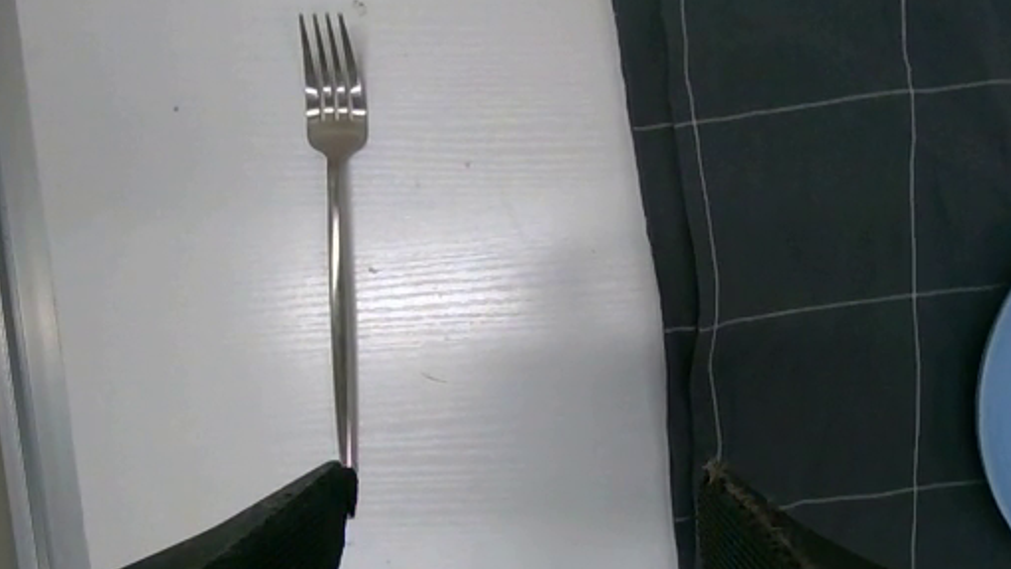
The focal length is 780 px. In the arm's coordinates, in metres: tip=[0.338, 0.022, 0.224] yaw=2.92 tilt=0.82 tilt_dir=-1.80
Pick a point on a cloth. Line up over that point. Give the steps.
Cloth: at (881, 94)
Where the gripper would land: (539, 394)
Error right in the picture: about 0.149 m
Error up in the picture: about 0.133 m
Picture right, in the arm's axes = (cos(yaw), sin(yaw)) = (cos(2.92), sin(2.92)) = (-0.976, 0.220)
Picture up, in the arm's axes = (-sin(yaw), cos(yaw)) = (-0.220, -0.976)
Move = error right * picture right + error up * picture up = 0.149 * (-0.976, 0.220) + 0.133 * (-0.220, -0.976) = (-0.175, -0.097) m
New position = tip + move = (0.338, 0.022) + (-0.175, -0.097) = (0.163, -0.075) m
Distance to move = sqrt((-0.175)^2 + (-0.097)^2) = 0.200 m
Already lined up (within 0.02 m)? 0.200 >= 0.02, so no
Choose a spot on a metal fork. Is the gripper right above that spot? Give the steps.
Metal fork: at (332, 74)
Where the gripper would land: (539, 394)
Error right in the picture: about -0.092 m
Error up in the picture: about 0.142 m
Picture right, in the arm's axes = (cos(yaw), sin(yaw)) = (cos(2.92), sin(2.92)) = (-0.976, 0.220)
Picture up, in the arm's axes = (-sin(yaw), cos(yaw)) = (-0.220, -0.976)
Move = error right * picture right + error up * picture up = -0.092 * (-0.976, 0.220) + 0.142 * (-0.220, -0.976) = (0.059, -0.159) m
New position = tip + move = (0.338, 0.022) + (0.059, -0.159) = (0.397, -0.137) m
Distance to move = sqrt(0.059^2 + (-0.159)^2) = 0.170 m
Lined up (within 0.02 m)? 0.170 >= 0.02, so no
